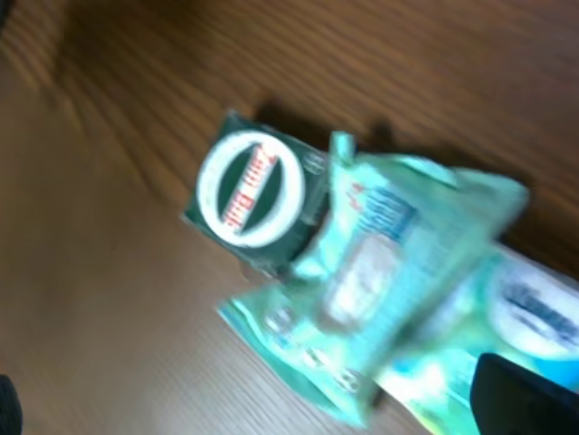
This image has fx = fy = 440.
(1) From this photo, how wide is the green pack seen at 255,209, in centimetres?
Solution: Approx. 6.6 cm
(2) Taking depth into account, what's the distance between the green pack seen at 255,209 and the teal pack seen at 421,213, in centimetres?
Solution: Approx. 7.7 cm
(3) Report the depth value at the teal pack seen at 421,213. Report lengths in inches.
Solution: Approx. 6.7 in
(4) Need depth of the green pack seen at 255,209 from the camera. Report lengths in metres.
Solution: Approx. 0.215 m
